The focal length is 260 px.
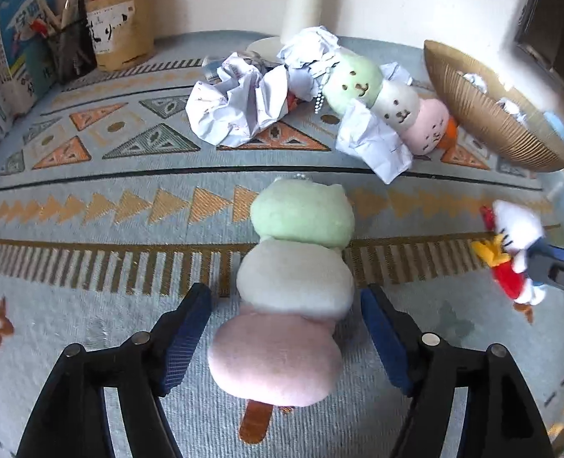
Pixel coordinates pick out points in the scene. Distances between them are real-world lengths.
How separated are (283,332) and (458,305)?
0.398ft

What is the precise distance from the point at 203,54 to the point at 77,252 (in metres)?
0.30

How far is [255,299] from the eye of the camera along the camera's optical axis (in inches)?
3.96

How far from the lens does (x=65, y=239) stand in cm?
12.8

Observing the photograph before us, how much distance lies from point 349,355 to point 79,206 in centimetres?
19.7

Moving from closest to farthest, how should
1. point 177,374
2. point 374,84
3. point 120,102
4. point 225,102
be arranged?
point 177,374 → point 225,102 → point 374,84 → point 120,102

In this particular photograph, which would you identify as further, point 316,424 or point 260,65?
point 260,65

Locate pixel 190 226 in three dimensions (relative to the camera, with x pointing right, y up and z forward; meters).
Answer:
(-0.054, 0.001, 0.145)

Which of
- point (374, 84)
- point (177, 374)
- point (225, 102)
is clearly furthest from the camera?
point (374, 84)

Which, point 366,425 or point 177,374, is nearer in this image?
point 177,374

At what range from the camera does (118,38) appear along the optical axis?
21.3cm

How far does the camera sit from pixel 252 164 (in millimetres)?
176

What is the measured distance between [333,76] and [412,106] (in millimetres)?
66

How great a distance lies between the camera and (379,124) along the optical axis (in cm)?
14.3

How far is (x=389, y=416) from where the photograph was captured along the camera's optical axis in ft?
0.32

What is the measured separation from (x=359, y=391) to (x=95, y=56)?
0.52 m

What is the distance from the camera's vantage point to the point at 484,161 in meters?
0.22

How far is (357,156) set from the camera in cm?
17.2

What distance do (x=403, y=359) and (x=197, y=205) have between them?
136 millimetres

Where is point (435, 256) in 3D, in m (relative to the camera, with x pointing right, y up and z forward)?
(0.102, -0.019, 0.149)

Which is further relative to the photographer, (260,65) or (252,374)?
(260,65)

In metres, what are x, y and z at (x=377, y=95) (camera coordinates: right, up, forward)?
(0.071, 0.098, 0.162)

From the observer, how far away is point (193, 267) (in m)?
0.13
